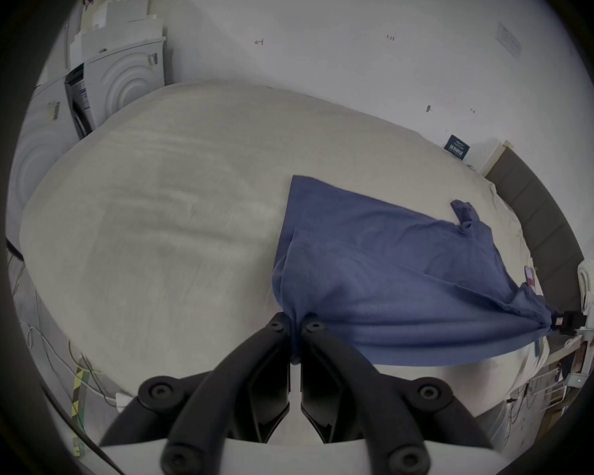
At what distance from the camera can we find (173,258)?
0.219 m

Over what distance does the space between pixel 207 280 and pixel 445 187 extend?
2.313 feet

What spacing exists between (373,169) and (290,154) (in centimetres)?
20.9

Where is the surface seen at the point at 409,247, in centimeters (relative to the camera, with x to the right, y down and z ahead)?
(18.9, 1.8, 28.6)

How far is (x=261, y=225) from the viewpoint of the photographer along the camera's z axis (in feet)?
0.907

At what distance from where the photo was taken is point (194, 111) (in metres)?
0.466

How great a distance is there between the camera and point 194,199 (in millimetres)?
280

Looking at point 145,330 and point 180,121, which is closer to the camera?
point 145,330

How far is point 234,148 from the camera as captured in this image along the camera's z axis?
37.4 cm

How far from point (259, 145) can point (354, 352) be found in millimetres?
431

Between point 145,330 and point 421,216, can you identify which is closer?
point 145,330

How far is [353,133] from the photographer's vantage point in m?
0.551

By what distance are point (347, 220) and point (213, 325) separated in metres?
0.239

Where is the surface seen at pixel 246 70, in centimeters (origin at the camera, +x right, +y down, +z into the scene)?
(-28.6, -94.1, 77.4)

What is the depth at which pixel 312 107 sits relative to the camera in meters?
0.645

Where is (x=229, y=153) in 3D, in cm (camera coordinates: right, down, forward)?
(-14.2, -17.6, 36.0)

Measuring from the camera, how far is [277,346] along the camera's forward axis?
0.078 meters

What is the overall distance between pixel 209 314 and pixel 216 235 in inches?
4.32

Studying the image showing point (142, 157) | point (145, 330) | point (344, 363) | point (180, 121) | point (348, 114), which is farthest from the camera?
point (348, 114)

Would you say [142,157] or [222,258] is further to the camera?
[142,157]

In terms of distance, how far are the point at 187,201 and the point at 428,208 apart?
0.517 m

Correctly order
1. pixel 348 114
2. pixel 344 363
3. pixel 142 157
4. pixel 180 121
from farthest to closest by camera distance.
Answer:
pixel 348 114, pixel 180 121, pixel 142 157, pixel 344 363

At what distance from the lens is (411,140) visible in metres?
0.702
